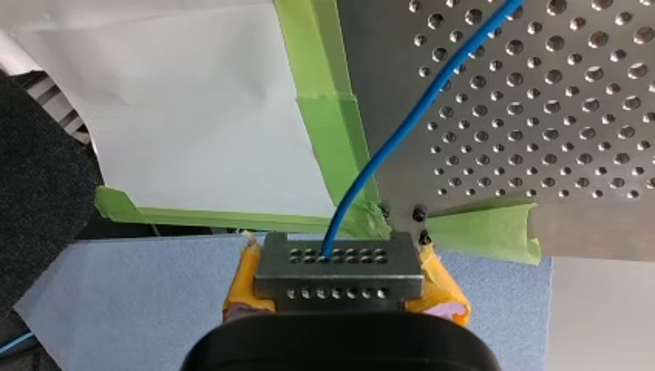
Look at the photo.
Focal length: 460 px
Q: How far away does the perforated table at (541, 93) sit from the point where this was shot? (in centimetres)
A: 27.2
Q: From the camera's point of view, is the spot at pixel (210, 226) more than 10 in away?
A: Yep.
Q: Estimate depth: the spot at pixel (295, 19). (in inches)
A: 11.2
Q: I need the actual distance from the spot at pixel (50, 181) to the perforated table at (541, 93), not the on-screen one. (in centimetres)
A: 43.4
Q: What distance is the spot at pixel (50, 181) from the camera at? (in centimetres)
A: 45.0
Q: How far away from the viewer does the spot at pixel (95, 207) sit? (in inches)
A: 20.9
